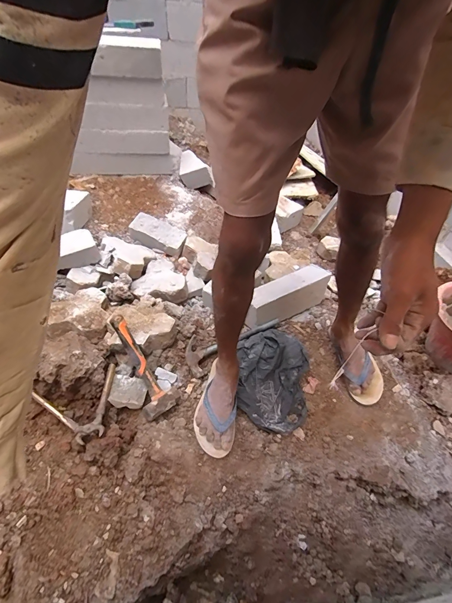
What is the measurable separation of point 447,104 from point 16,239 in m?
0.410

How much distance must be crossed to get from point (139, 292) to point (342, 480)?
82.8 cm

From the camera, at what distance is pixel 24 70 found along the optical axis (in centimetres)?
14.8

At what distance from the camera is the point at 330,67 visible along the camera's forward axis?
0.443 m

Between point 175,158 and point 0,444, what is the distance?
165.3 centimetres

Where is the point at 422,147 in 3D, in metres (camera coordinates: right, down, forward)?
(0.213, -0.167, 0.346)

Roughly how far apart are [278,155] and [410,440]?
83.2 centimetres

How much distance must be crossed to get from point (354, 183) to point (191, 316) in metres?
0.634

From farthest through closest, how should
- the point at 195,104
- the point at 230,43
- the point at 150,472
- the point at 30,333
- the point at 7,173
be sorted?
the point at 195,104 → the point at 150,472 → the point at 230,43 → the point at 30,333 → the point at 7,173

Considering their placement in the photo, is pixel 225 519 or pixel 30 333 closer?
pixel 30 333

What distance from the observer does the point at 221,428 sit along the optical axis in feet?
2.629

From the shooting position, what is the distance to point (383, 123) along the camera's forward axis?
49.0cm

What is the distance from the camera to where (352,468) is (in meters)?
0.845

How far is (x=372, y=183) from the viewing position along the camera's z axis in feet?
1.792

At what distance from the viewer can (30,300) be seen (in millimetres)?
226

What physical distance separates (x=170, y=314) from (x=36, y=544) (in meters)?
0.617

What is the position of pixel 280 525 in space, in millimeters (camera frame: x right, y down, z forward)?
(140, 573, 818)

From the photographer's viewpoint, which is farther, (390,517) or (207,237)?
(207,237)

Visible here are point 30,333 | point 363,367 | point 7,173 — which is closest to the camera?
point 7,173

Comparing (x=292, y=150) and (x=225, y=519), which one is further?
(x=225, y=519)

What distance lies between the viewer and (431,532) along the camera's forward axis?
0.859 meters

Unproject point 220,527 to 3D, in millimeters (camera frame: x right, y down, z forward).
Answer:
(-13, 527, 746)

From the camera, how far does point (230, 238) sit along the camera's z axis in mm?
557
